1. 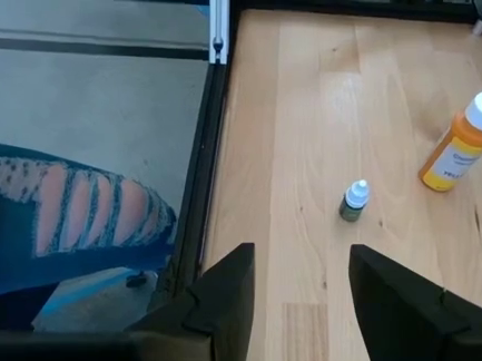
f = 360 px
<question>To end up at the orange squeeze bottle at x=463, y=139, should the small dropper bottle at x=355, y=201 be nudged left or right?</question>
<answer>Right</answer>
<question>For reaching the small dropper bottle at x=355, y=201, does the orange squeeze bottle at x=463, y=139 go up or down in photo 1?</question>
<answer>Down</answer>
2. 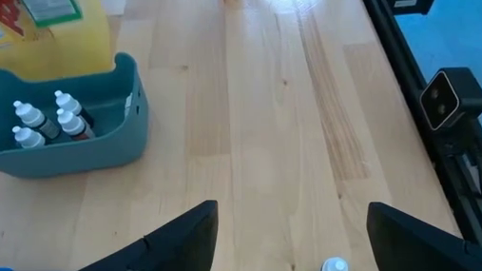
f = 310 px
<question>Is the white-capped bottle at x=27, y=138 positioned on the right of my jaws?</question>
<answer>No</answer>
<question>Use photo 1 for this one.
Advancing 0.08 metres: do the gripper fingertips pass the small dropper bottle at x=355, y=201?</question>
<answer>No</answer>
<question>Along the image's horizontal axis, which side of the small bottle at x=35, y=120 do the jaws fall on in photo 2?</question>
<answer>Right</answer>
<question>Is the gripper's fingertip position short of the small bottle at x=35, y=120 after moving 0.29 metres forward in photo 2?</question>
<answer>No</answer>
